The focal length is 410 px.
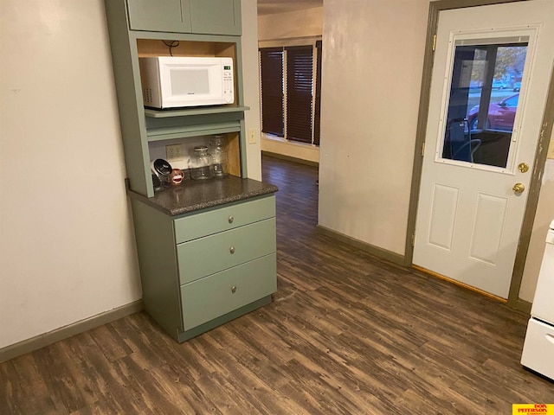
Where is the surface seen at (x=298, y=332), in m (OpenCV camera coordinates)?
(0.14, 0.83, 2.68)

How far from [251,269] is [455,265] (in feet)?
5.39

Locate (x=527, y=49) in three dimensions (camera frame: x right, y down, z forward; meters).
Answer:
(1.56, -0.98, 2.53)

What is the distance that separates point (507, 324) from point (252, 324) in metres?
1.71

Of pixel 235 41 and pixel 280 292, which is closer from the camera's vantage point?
pixel 235 41

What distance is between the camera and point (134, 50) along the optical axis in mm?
2178

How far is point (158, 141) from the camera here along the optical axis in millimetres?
2711

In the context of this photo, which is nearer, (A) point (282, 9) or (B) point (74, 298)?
(B) point (74, 298)

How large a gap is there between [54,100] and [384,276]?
2.70 m

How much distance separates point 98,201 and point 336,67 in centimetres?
241

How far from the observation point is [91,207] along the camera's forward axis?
255 cm

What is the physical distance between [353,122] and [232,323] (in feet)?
6.87

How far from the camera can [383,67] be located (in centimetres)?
337

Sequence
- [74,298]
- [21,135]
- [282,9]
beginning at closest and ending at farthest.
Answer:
[21,135]
[74,298]
[282,9]

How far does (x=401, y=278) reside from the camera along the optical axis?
3.36 metres

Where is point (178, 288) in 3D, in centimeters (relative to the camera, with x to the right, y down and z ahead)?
(-58, 48, 241)

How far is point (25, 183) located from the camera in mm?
2275

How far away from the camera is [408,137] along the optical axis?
3.30 m

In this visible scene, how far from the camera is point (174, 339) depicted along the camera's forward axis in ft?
8.55

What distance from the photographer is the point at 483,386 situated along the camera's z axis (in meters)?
2.19

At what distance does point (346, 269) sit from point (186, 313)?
5.20 feet

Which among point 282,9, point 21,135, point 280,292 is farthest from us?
point 282,9

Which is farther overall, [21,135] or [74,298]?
[74,298]
